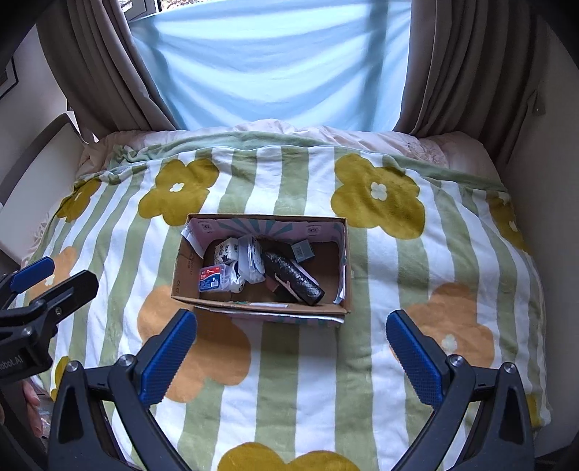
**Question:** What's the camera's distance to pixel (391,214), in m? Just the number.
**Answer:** 0.479

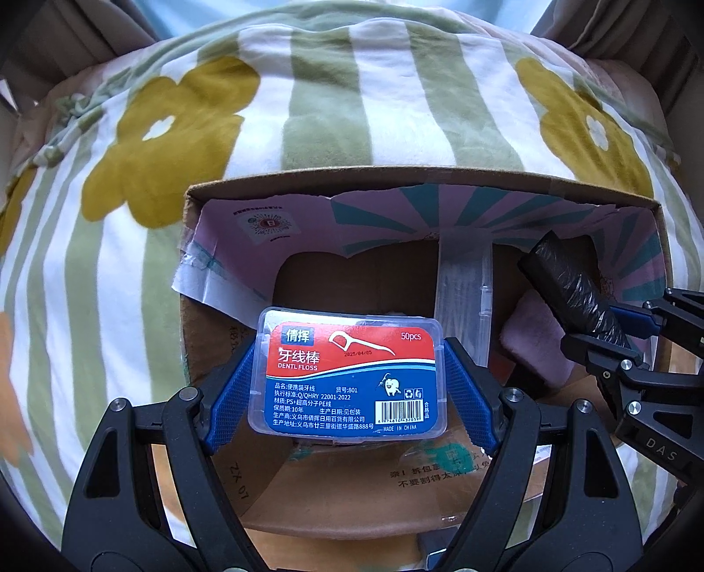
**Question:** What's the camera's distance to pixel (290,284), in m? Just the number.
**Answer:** 0.196

